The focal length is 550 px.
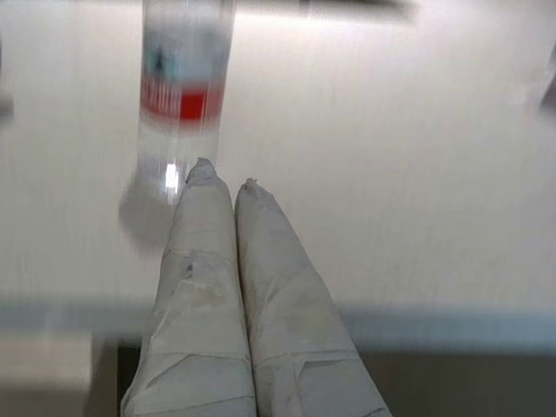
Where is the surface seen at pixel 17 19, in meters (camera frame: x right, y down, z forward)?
(-0.291, -0.213, 0.582)

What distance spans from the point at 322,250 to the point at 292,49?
1.119 ft

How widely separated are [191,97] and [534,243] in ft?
0.866

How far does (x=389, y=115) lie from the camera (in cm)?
55.1

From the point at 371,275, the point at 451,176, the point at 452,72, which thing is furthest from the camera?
the point at 452,72

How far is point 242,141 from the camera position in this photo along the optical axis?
0.468 metres

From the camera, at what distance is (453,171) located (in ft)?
1.601

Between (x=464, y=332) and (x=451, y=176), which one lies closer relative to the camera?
(x=464, y=332)

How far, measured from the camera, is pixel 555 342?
15.08 inches

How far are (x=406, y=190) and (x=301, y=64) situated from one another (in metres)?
0.228

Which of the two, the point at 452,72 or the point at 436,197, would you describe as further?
the point at 452,72

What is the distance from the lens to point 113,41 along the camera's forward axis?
1.904ft

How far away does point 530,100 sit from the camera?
0.636 metres

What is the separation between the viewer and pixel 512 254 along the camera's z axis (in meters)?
0.408

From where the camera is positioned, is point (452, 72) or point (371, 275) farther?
point (452, 72)

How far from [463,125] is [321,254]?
0.863ft

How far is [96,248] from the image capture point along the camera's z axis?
33.4 centimetres

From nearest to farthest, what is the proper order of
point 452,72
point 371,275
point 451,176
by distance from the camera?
point 371,275
point 451,176
point 452,72

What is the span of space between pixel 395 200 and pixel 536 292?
0.371 ft

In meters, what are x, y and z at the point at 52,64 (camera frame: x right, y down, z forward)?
(-0.222, -0.142, 0.516)

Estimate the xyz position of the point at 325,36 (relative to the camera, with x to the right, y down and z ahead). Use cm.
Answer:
(5.3, -20.6, 68.8)

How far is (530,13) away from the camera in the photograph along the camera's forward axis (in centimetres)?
87.8

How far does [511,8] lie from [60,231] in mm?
791
